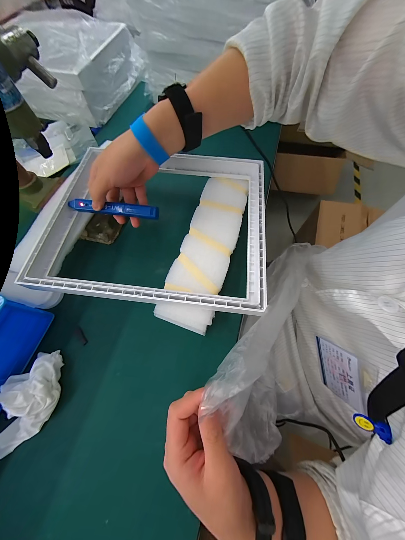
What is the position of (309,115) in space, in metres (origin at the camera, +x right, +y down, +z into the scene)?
(0.145, -0.210, 0.251)

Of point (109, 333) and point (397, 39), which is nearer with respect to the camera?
point (397, 39)

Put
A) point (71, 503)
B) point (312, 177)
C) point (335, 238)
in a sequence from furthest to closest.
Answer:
point (312, 177) > point (335, 238) > point (71, 503)

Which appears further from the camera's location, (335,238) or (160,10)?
(335,238)

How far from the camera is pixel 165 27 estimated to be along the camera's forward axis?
0.367 meters

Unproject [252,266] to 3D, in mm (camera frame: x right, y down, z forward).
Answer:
(75, -6, 276)

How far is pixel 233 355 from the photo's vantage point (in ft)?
0.581

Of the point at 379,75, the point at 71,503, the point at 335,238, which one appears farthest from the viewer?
the point at 335,238

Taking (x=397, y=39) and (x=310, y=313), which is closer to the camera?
(x=397, y=39)

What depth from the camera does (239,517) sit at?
6.69 inches

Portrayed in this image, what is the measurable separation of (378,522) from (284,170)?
4.024ft

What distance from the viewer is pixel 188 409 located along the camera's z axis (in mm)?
177

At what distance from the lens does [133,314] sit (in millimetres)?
302

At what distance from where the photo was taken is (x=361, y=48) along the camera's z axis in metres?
0.184

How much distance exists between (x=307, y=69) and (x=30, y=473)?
1.819ft

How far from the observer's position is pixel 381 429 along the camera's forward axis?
193 millimetres

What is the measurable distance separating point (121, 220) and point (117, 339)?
19.1 cm

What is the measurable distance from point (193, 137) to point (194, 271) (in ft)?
0.608

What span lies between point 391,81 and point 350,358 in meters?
0.301

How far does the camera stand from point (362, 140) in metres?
0.240

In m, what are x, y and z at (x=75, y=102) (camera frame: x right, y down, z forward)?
(-0.284, -0.373, 0.413)

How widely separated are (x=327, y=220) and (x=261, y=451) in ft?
3.148

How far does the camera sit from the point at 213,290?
0.267 metres
